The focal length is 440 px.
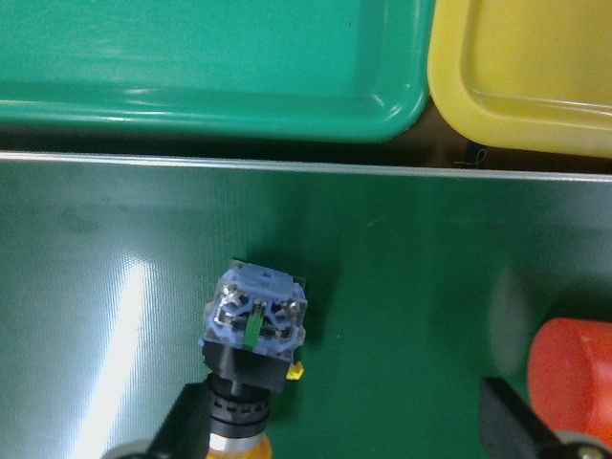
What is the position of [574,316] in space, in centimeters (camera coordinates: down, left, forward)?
(3.5, -10.7, 17.9)

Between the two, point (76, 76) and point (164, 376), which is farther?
point (76, 76)

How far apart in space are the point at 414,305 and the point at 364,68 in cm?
12.0

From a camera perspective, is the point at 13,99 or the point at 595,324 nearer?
the point at 595,324

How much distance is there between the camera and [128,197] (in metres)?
0.17

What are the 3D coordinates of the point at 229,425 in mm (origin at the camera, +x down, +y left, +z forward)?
(69, 27, 157)

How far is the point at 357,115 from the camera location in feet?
0.69

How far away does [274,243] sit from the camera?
17.4 cm

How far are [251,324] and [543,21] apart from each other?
0.20 m

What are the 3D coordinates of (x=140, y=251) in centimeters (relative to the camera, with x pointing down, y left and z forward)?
(0.9, 6.7, 17.7)

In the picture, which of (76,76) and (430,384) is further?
(76,76)

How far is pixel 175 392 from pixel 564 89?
0.24 m

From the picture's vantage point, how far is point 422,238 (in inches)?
6.79

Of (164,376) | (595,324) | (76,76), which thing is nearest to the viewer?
(595,324)

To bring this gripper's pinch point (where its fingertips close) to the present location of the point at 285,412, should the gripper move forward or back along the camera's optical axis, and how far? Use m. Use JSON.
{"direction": "forward", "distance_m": 0.032}

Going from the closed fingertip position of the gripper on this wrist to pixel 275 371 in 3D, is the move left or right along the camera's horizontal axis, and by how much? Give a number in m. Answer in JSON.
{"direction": "left", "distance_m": 0.023}

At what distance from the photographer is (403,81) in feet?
0.67

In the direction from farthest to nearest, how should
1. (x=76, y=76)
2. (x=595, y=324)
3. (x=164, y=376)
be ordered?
(x=76, y=76)
(x=164, y=376)
(x=595, y=324)

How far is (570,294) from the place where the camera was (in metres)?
0.18

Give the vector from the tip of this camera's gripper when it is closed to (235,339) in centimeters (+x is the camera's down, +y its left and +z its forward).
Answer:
(-1.9, 3.7, -0.3)

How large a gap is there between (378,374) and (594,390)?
77 millimetres

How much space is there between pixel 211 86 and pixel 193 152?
3.5 centimetres

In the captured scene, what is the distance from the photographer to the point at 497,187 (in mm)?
167

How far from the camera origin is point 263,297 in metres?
0.16

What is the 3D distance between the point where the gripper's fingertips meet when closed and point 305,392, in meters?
0.04

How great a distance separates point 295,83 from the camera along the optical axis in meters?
0.23
